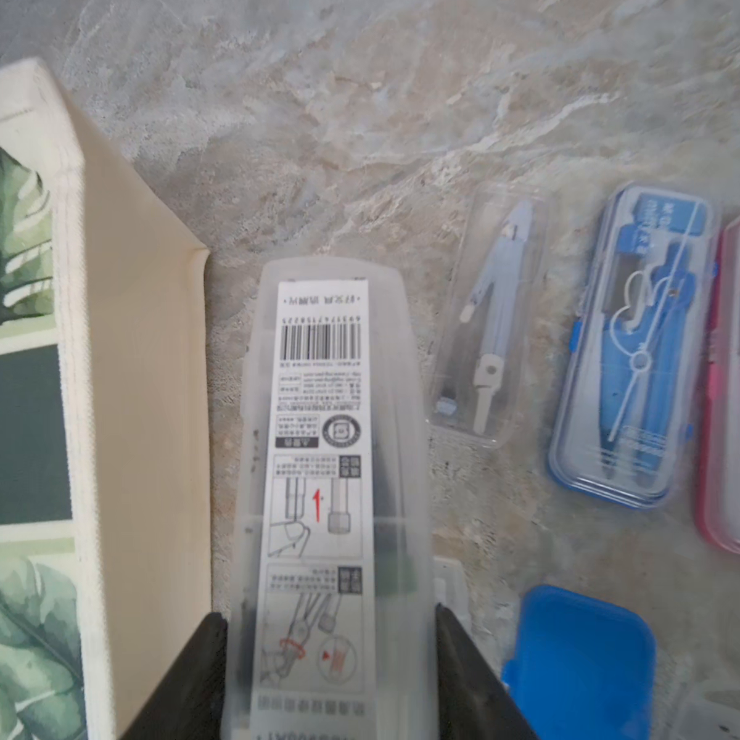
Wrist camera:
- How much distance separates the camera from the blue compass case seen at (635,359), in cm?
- 19.8 centimeters
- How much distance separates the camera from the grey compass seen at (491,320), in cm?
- 23.0 centimeters
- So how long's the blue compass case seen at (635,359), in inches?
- 6.2 inches
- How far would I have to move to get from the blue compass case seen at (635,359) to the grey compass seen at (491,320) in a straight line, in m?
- 0.068 meters
